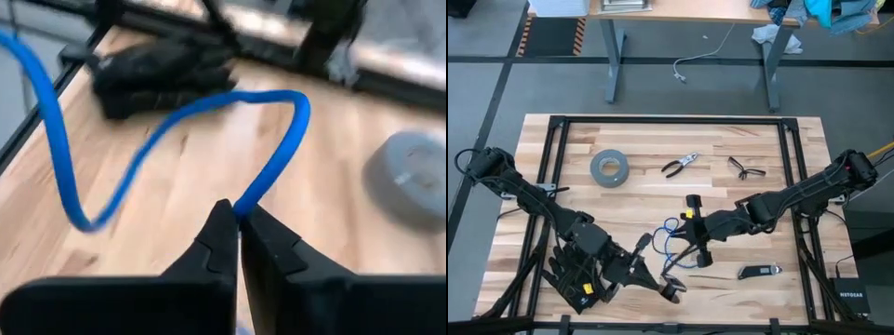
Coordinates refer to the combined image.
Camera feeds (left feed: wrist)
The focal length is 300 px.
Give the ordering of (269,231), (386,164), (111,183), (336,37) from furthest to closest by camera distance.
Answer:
(336,37) > (386,164) > (111,183) > (269,231)

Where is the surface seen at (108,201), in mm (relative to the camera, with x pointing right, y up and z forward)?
(-128, -38, 331)

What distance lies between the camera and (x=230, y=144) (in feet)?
1.369

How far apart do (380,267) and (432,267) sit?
72mm

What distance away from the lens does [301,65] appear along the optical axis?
0.531m

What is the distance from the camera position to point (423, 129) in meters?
0.528

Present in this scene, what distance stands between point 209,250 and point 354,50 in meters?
0.665

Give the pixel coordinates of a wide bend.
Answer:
[71, 186]

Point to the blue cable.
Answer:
(249,197)

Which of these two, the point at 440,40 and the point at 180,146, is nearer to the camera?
the point at 180,146

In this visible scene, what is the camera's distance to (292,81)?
0.531 meters

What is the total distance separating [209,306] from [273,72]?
0.538 metres

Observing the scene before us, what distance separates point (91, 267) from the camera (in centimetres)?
28.8

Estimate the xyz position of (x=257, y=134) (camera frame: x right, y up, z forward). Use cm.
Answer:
(5.0, 4.8, 43.9)

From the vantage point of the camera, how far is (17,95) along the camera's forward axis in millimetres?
1286

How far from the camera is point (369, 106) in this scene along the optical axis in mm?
534

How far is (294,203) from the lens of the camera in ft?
1.261

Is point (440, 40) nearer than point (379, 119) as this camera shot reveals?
No

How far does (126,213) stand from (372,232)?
30.0cm
